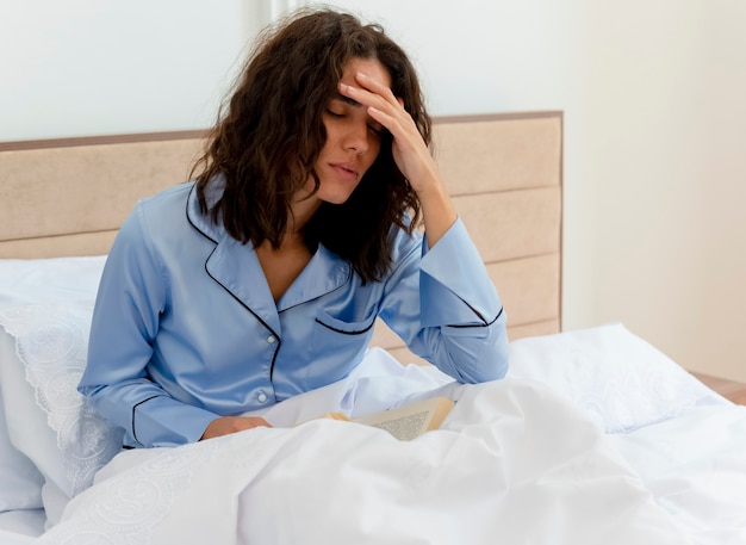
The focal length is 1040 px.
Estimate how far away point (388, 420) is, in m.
1.589
